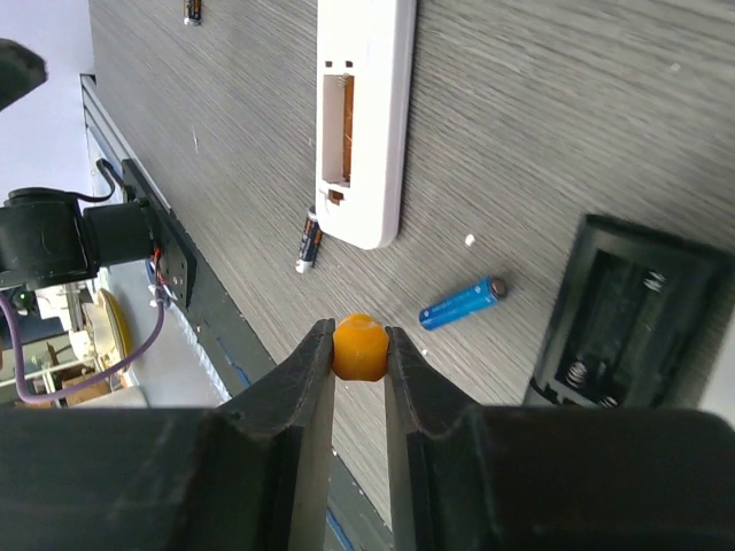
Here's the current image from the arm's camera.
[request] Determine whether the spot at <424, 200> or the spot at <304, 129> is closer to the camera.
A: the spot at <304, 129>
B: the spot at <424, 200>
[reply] B
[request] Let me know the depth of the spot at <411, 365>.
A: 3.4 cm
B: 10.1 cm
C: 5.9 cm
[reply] B
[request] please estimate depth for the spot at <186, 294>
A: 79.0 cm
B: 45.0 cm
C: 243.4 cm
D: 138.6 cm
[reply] B
